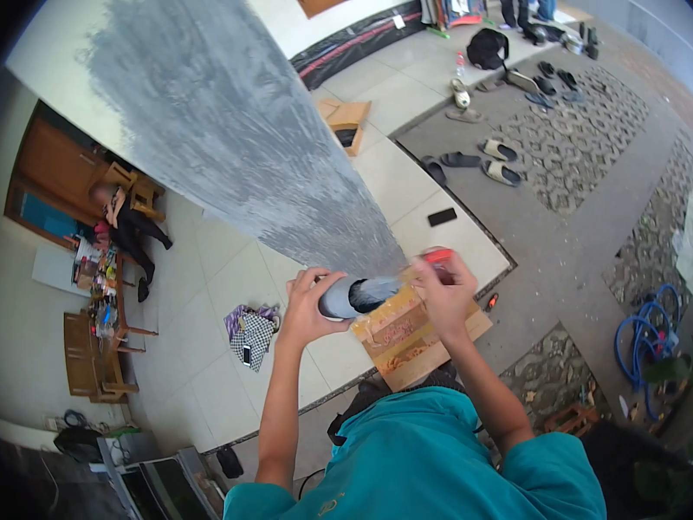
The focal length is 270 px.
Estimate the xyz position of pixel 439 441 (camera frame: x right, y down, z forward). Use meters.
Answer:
(0.122, 0.252, 0.288)

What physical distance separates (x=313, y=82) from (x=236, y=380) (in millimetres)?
2552

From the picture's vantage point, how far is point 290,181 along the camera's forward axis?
47.1 centimetres

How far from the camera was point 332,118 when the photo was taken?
1.753 m

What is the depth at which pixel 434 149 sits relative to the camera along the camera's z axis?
4.998 ft

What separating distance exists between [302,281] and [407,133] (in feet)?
5.206

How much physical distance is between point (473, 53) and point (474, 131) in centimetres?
73.6

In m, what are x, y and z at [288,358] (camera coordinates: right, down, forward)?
(-0.094, 0.155, 0.395)

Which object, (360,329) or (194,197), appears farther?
(360,329)

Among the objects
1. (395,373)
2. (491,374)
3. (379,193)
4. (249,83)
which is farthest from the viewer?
(379,193)

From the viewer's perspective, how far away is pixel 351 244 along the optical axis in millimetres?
761

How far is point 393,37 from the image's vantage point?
1.889 meters

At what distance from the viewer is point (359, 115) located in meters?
1.703

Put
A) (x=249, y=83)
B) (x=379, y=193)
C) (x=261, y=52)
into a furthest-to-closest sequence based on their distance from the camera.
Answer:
1. (x=379, y=193)
2. (x=249, y=83)
3. (x=261, y=52)

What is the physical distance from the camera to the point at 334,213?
1.996 ft

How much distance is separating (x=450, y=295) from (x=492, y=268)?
3.616 feet

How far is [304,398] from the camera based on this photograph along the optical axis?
139.4 cm

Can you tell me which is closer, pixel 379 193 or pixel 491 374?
pixel 491 374

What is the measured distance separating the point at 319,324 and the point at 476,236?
3.842ft

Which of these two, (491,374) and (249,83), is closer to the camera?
(249,83)

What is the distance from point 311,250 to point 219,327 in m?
1.378

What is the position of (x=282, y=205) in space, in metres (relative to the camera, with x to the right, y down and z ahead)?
(-0.127, -0.107, 0.508)

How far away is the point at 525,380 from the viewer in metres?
1.037
